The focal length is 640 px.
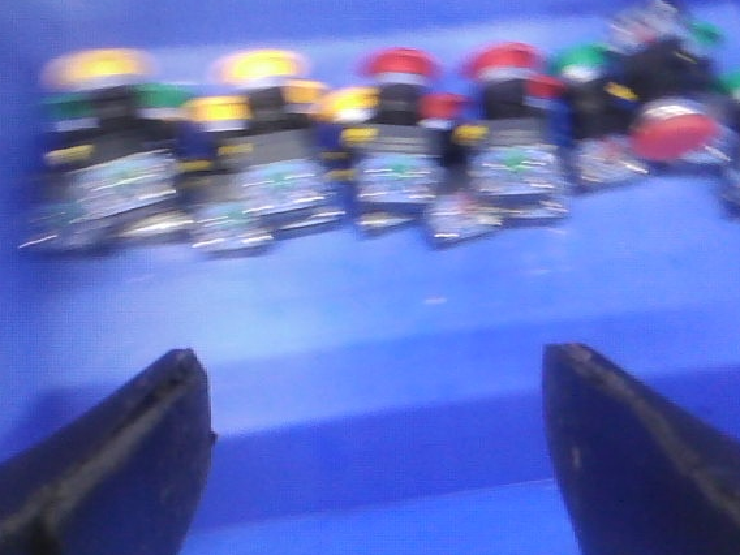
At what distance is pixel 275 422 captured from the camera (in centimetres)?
32.8

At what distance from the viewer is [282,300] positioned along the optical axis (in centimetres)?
33.7

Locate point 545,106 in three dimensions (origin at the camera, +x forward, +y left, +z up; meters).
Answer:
(0.326, -0.091, 0.089)

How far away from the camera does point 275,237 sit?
0.336 metres

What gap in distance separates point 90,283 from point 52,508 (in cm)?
28.8

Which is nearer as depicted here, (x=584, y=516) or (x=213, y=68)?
(x=584, y=516)

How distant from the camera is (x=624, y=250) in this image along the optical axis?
0.346m

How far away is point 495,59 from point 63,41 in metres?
0.235

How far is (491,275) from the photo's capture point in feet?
1.123

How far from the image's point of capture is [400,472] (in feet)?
1.070

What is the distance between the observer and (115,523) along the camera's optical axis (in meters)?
0.078

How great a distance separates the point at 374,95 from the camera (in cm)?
31.3

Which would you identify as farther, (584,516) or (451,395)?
(451,395)

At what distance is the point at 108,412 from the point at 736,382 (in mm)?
339

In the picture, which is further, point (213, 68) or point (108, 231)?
point (213, 68)

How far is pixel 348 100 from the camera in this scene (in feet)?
1.066

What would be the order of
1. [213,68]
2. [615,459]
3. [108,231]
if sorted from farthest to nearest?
[213,68] → [108,231] → [615,459]

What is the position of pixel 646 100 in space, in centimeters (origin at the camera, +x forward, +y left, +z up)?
(30.6, -13.4, 8.5)

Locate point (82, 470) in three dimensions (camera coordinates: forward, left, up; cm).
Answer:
(7.2, 3.1, -2.1)

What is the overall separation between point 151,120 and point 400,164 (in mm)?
120

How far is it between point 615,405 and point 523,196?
214mm

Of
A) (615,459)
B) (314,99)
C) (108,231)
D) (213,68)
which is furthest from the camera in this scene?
(213,68)

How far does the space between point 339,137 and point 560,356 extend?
24.1cm
